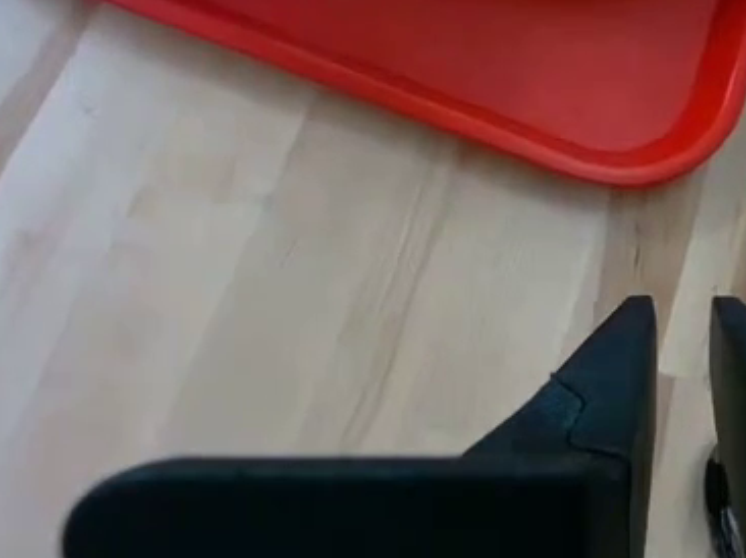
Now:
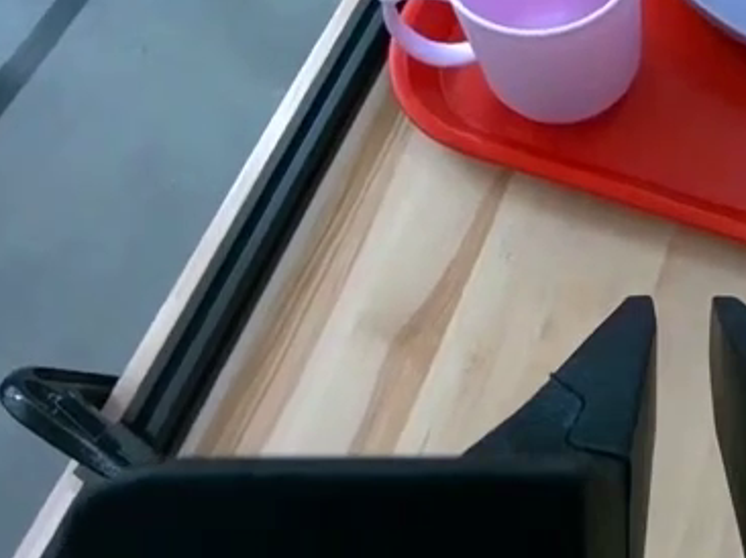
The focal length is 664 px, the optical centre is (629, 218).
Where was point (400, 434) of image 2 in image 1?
out of view
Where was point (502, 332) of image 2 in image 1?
[74, 204]
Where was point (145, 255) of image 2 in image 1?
out of view
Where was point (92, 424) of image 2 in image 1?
out of view
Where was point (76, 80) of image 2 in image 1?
out of view
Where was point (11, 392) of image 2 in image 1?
out of view
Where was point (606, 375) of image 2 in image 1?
on the gripper
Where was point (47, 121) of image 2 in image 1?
out of view
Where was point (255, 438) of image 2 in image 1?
out of view
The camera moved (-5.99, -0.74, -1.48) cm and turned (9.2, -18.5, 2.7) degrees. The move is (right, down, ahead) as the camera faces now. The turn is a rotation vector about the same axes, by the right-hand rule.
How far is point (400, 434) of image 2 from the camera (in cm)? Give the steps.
In image 1: out of view, so can't triangulate
Depth: about 29.8 cm
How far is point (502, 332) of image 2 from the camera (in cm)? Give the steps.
In image 1: (74, 204)
Lens distortion: too large to triangulate
Depth: about 31.2 cm
